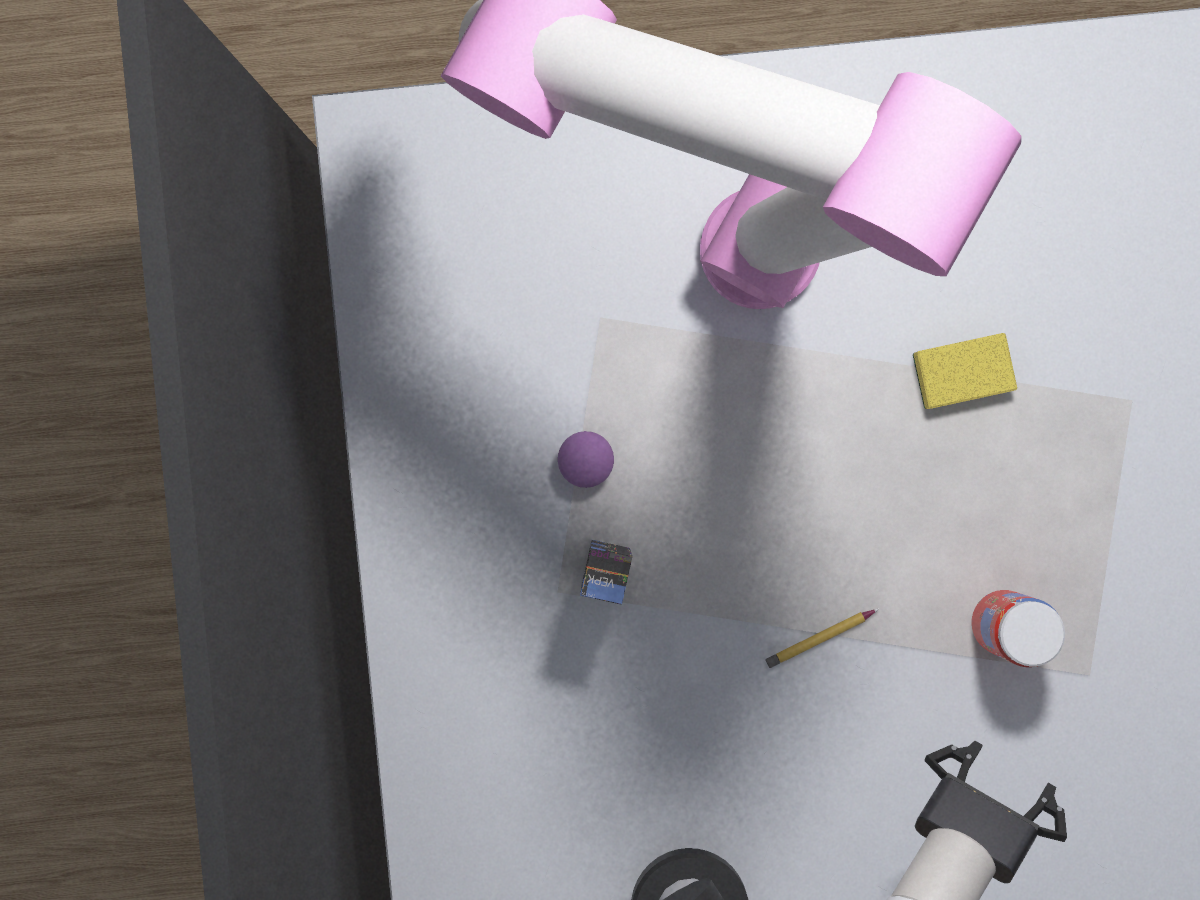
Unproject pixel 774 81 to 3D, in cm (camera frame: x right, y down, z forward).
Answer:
(11.7, -24.7, 141.4)

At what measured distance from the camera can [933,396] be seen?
210.4 centimetres

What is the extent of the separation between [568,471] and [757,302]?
0.253 meters

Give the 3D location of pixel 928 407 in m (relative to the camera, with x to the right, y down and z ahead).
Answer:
(0.329, -0.043, 2.110)

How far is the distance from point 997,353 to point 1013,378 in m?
0.030

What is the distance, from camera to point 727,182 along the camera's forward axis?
2141 millimetres

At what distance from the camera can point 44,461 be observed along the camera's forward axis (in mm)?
2783

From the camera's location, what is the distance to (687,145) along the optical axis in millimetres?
1451

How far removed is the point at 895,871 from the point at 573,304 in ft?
2.168

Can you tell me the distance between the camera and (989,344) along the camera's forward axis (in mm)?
2104

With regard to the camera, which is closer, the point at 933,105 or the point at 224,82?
the point at 933,105

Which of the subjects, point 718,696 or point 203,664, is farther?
point 718,696

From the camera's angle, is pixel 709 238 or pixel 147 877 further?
pixel 147 877

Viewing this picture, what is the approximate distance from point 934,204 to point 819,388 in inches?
31.98

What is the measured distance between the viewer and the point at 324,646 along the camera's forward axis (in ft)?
7.146

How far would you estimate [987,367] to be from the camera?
210.4 centimetres

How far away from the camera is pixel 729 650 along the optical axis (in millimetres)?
2139
